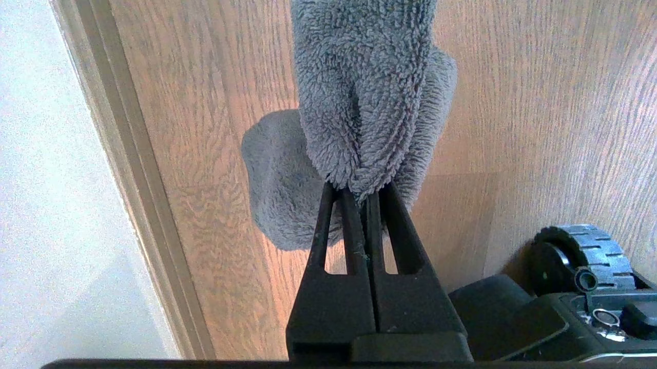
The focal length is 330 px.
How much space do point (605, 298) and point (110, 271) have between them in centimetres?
55.9

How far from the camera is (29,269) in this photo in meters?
0.295

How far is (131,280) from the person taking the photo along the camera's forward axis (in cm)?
43.6

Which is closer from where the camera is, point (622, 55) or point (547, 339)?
point (547, 339)

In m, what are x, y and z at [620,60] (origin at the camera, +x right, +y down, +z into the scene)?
(0.372, -0.164, 0.421)

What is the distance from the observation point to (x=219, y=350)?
644mm

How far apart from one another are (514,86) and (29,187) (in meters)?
0.544

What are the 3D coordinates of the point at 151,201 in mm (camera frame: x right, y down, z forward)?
(-242, 16, 458)

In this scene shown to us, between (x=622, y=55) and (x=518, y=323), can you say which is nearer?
(x=518, y=323)

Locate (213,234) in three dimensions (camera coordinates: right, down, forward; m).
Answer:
(-0.180, 0.070, 0.528)

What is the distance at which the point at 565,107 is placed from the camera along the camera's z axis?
17.59 inches

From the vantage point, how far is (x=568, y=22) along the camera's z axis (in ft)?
1.319

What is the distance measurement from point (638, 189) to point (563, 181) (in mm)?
116

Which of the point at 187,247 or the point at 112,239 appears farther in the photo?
the point at 187,247

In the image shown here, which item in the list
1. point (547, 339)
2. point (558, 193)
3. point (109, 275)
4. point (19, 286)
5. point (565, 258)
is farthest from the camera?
point (558, 193)

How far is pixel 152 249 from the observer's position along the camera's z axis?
0.466 meters

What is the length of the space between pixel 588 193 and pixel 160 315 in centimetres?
67.0

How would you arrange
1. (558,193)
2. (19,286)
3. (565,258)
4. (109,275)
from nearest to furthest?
(19,286), (109,275), (565,258), (558,193)

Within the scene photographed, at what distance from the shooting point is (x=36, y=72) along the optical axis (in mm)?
305

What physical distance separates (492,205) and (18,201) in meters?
0.565

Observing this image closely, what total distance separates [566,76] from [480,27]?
13.5cm

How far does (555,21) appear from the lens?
0.401 metres

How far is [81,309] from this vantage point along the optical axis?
1.159 ft
